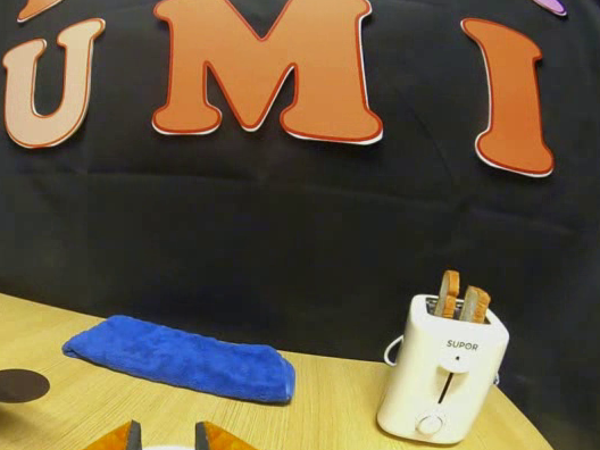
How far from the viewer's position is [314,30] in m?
0.517

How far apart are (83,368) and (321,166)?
492 millimetres

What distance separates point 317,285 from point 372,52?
42.5 cm

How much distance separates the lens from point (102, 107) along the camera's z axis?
1.920 feet

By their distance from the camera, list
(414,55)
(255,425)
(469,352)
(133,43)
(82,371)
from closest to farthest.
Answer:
(469,352), (255,425), (82,371), (414,55), (133,43)

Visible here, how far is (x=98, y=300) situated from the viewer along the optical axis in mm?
614

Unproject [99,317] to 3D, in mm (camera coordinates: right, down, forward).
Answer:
(-392, 210, 619)

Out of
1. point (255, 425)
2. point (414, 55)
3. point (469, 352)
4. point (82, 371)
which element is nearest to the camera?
point (469, 352)

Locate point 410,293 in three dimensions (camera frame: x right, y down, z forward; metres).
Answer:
(0.184, 0.114, 0.559)

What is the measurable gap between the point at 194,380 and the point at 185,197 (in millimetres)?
333

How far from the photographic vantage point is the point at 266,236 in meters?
0.576

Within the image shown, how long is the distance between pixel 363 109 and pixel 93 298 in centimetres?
62.5

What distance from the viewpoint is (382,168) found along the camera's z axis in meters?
0.534

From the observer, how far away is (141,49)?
22.56 inches

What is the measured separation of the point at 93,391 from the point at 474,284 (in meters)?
0.580

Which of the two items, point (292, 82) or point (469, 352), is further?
point (292, 82)

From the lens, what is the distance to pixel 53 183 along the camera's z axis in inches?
23.70

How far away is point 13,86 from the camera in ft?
1.963

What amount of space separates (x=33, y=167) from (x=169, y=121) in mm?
334

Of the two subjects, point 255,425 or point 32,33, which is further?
point 32,33

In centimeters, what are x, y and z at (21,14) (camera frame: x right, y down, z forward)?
(-62.5, -68.2, 59.4)

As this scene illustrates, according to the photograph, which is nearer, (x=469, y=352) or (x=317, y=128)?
(x=469, y=352)

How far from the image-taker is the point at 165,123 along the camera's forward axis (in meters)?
0.577
